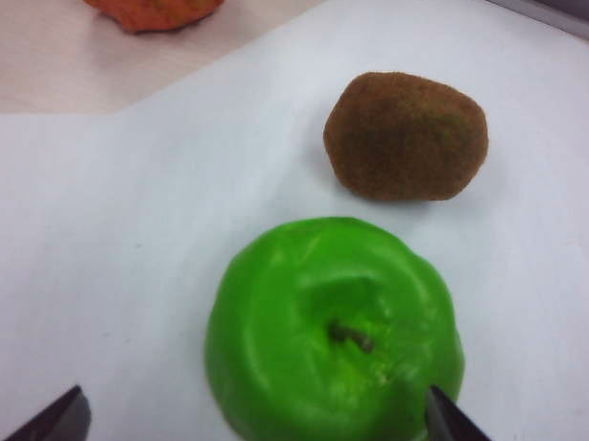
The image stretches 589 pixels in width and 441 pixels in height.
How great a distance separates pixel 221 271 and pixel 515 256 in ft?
0.449

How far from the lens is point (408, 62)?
0.865ft

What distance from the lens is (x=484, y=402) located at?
0.173 meters

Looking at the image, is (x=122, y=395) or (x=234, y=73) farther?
(x=234, y=73)

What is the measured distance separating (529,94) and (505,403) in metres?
0.177

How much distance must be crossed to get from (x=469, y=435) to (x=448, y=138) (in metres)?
0.119

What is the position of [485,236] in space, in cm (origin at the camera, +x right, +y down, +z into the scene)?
(9.2, 0.8, 21.0)

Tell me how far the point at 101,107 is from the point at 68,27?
69 mm

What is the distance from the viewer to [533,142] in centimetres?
24.0

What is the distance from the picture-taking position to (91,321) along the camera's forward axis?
0.586ft

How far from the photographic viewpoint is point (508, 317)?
0.191m

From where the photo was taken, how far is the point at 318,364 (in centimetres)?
11.1

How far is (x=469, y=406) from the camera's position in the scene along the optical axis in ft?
0.564

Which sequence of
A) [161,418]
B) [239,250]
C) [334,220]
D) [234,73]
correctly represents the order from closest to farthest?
[334,220] → [161,418] → [239,250] → [234,73]

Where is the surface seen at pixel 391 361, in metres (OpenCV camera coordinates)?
(0.025, 0.037, 0.114)

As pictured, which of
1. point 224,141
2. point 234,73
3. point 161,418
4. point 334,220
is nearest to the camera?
point 334,220

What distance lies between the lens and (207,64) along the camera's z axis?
0.253 m

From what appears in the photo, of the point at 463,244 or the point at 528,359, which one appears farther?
the point at 463,244

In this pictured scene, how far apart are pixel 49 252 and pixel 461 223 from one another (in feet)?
0.622

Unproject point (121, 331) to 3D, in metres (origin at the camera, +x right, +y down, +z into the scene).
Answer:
(-0.070, 0.045, 0.178)

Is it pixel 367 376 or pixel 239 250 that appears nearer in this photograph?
pixel 367 376

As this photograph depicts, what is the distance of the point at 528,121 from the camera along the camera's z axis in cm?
24.7

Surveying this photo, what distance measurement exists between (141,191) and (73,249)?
4.0 centimetres
